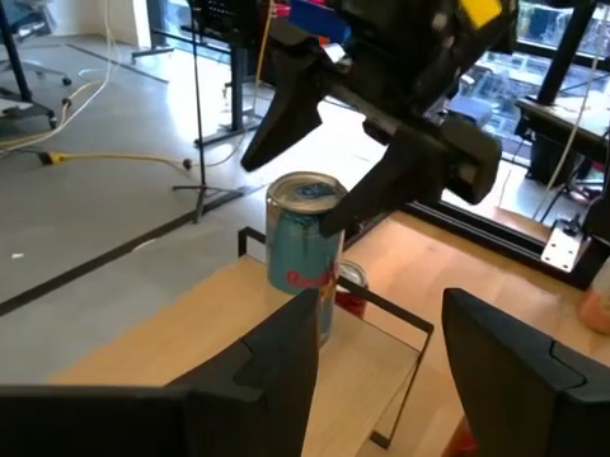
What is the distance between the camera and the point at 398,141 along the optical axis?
231 mm

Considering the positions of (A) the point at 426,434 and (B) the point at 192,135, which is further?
(B) the point at 192,135

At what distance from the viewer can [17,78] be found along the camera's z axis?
3050 mm

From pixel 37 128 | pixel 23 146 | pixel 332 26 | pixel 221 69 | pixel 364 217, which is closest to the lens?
pixel 364 217

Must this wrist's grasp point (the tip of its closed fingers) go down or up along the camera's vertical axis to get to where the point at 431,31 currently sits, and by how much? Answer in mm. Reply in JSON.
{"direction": "up", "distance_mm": 120}

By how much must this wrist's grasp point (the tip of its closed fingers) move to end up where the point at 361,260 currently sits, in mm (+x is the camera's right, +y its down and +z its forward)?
(74, 33, 562)

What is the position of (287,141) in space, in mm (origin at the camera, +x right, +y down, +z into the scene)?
(-11, -59, 282)

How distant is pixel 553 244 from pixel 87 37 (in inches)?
205.63

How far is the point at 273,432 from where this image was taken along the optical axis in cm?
6.2

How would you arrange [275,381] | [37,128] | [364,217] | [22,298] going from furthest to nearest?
[37,128], [22,298], [364,217], [275,381]

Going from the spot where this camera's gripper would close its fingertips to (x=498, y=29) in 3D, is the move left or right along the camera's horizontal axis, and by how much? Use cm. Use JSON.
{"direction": "right", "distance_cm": 10.0}

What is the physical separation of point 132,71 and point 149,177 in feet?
7.158

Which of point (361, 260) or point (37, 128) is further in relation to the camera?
point (37, 128)

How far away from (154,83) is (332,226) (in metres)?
4.224

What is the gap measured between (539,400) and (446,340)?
41 millimetres

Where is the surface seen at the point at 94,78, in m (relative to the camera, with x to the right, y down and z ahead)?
(-1.895, -1.365, 3.908)

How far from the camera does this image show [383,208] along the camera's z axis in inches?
9.18

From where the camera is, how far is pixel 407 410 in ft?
1.479

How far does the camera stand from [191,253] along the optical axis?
2003mm

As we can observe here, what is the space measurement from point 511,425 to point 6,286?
207.8 cm

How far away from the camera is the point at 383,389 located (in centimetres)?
30.3

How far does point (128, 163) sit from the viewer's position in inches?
105.74

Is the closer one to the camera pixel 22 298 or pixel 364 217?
pixel 364 217

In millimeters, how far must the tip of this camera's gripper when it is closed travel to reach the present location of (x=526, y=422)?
49

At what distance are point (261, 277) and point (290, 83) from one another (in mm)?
193

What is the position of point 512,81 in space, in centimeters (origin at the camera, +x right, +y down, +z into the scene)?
(151.1, -106.8, 285.9)

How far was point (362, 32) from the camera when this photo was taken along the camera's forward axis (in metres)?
0.228
